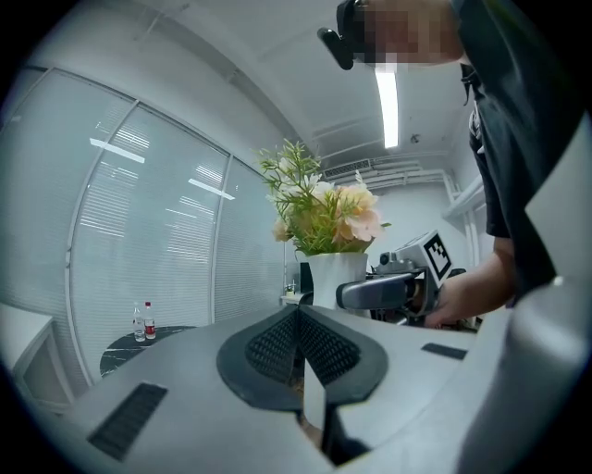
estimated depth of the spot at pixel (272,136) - 2.03 m.
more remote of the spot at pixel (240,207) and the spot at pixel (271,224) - The spot at pixel (271,224).
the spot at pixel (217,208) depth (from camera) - 1.23 m.
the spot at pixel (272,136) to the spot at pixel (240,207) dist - 1.49 m.
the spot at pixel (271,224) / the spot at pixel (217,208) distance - 0.78 m.
